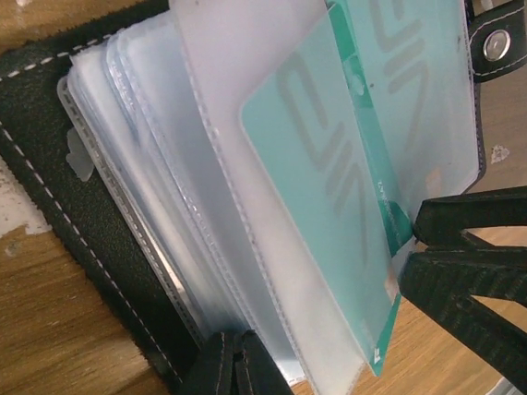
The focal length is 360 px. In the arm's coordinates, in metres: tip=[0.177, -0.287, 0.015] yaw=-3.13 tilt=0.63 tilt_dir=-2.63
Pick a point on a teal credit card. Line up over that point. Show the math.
Teal credit card: at (310, 122)
Where the gripper would land: (220, 345)
Error right in the image: about 0.015 m
Error up in the image: about 0.059 m
Image right, in the arm's axes = (cos(yaw), sin(yaw)) = (cos(-3.13), sin(-3.13)) = (-1.000, -0.012)
Image up, in the arm's axes = (-sin(yaw), cos(yaw)) = (0.012, -1.000)
Move = error right * image right + error up * image up = 0.015 * (-1.000, -0.012) + 0.059 * (0.012, -1.000) = (-0.014, -0.059) m
Goal = tip + move = (0.177, -0.287) + (-0.014, -0.059) = (0.163, -0.346) m
Length of the move = sqrt((-0.014)^2 + (-0.059)^2) = 0.061 m
Lined up before the move (within 0.02 m)? 0.061 >= 0.02, so no
